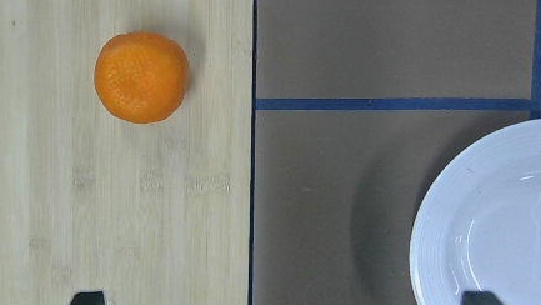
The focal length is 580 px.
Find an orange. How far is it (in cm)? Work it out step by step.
Pixel: (141, 78)
Opposite edges: (94, 77), (189, 77)
Size in pixels = 189 - 94 = 95 px
Real size ≈ 6.9 cm
Depth = focal length · real size / size in pixels = 580 · 6.9 / 95 = 42.1 cm
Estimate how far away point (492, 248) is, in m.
0.49
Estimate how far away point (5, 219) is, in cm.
49.8
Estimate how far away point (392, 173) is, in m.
0.49
